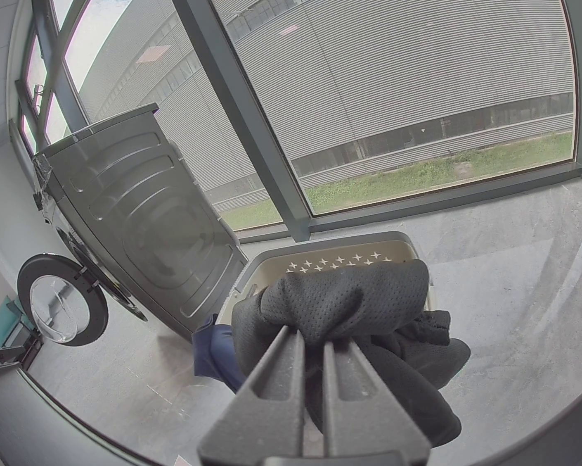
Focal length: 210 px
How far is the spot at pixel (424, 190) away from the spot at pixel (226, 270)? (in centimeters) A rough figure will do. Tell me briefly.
That's roughly 92cm.
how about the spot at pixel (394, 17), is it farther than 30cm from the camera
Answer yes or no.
Yes.
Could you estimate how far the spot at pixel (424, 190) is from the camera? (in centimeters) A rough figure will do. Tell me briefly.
About 87cm from the camera.
